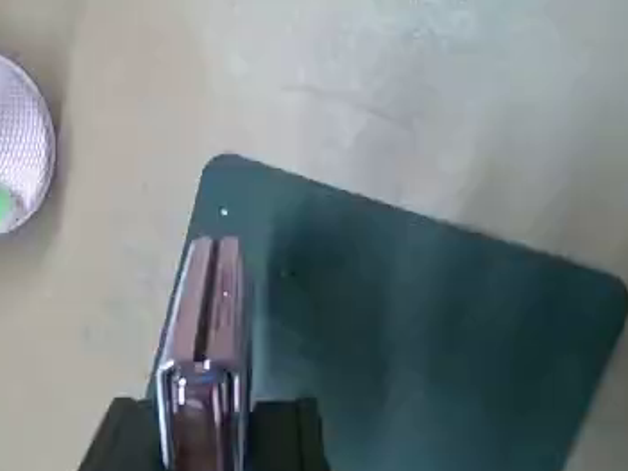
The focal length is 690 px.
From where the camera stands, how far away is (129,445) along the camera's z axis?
12.5 centimetres

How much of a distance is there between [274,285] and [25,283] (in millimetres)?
117

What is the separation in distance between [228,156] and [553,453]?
0.17 meters

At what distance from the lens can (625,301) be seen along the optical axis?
0.25 m

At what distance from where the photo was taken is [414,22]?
250mm

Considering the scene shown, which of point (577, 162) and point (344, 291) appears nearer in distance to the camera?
point (577, 162)

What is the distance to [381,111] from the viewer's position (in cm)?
25.7

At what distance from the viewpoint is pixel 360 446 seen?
0.915ft

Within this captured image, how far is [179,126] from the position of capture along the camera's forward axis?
0.903ft

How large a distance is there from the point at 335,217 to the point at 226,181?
4.6cm

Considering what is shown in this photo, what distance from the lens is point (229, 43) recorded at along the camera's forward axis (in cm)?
26.5

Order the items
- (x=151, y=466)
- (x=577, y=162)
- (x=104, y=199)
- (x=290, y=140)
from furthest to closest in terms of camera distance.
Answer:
(x=104, y=199) → (x=290, y=140) → (x=577, y=162) → (x=151, y=466)

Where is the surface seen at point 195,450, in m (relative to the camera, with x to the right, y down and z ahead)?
(-0.021, 0.038, 0.121)

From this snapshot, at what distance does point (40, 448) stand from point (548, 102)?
0.864 ft

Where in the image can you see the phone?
(203, 301)

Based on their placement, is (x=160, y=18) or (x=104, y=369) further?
(x=104, y=369)

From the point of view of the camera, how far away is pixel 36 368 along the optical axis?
1.011ft

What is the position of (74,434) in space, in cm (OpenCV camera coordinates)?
(-10.9, 9.1, 30.9)
